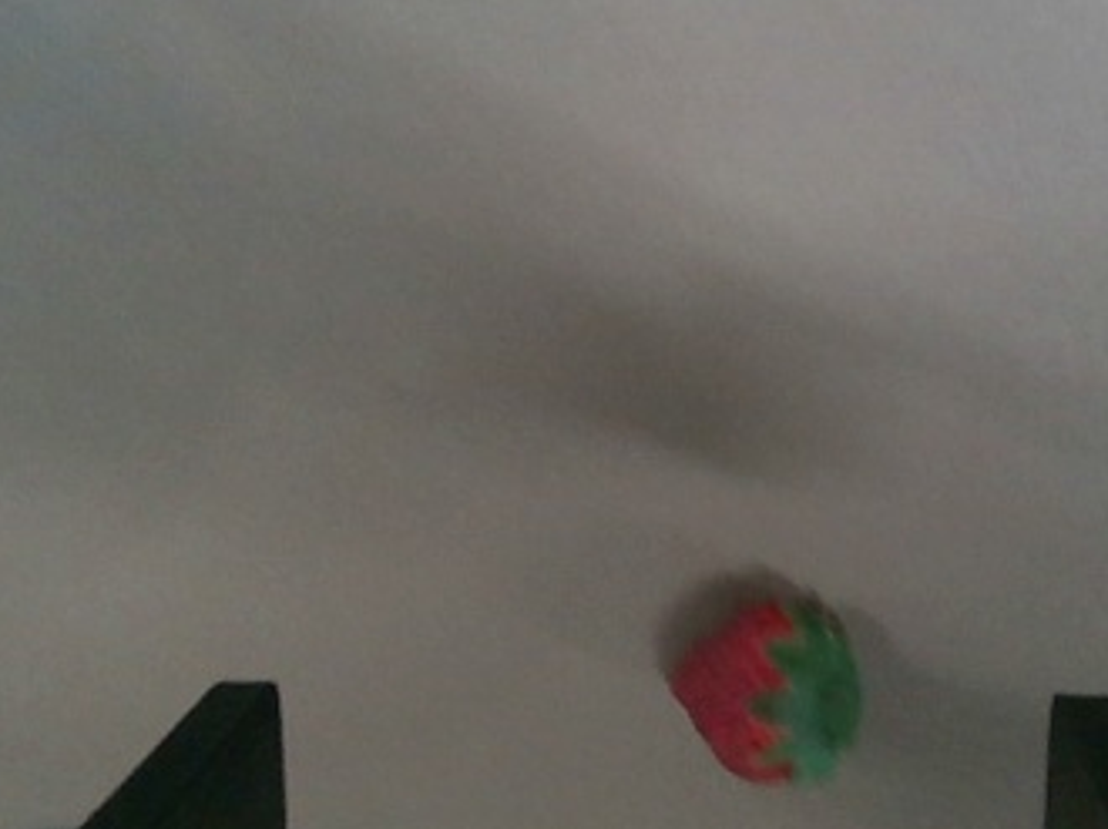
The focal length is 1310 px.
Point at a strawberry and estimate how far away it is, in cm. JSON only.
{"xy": [763, 683], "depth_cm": 23.2}
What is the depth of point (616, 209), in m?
0.229
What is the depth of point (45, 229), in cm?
23.4
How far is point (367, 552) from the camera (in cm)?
24.8
